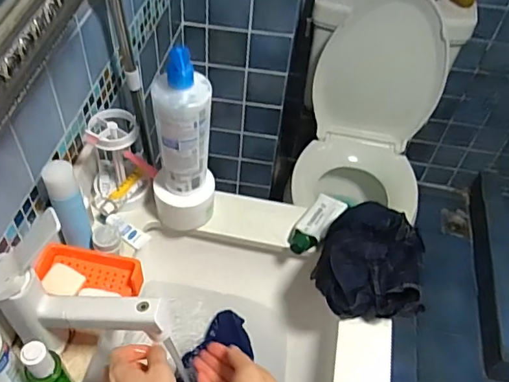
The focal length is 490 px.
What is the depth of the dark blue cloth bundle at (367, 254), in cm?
64.6
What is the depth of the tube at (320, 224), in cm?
72.7
